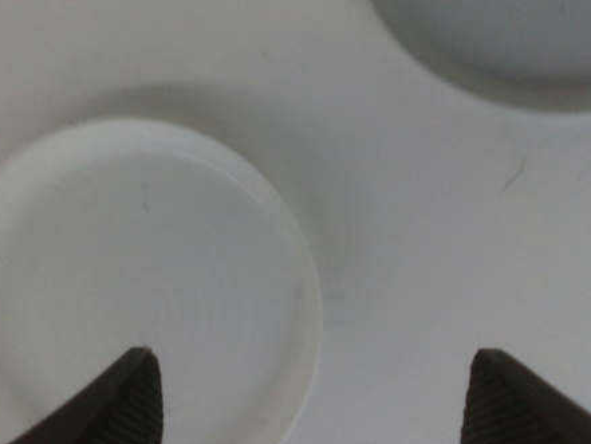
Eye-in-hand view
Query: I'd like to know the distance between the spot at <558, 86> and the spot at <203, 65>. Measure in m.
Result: Estimated: 0.163 m.
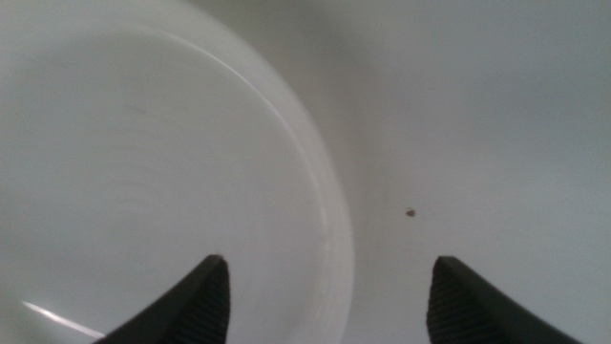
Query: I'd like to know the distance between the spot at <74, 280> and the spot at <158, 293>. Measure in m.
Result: Estimated: 0.043 m.
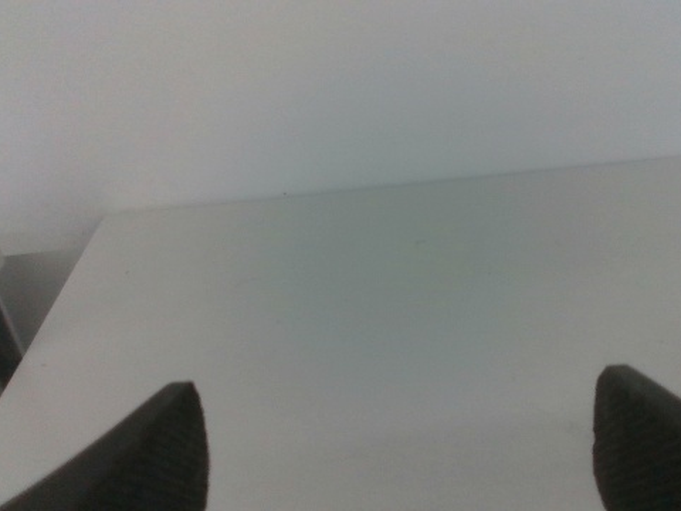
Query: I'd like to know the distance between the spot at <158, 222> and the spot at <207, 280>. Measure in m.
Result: Estimated: 0.133 m.
